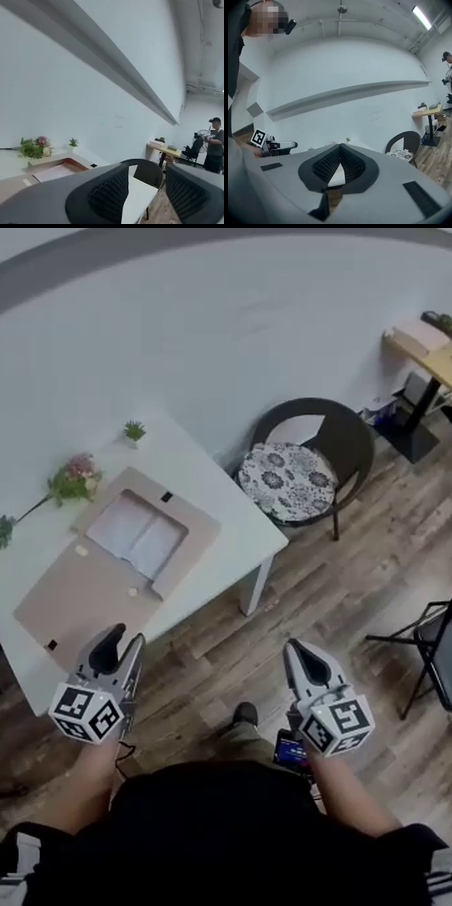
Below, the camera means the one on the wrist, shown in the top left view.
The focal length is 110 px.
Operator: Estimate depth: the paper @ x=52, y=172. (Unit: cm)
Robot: Roughly 41.4 centimetres.
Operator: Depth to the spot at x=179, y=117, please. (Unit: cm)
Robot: It's roughly 338.8 centimetres from the lens.
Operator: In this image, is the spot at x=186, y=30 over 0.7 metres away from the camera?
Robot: Yes.
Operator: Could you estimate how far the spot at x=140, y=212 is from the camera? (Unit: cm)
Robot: It's about 28.7 centimetres away.
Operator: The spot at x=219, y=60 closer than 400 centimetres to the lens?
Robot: Yes.
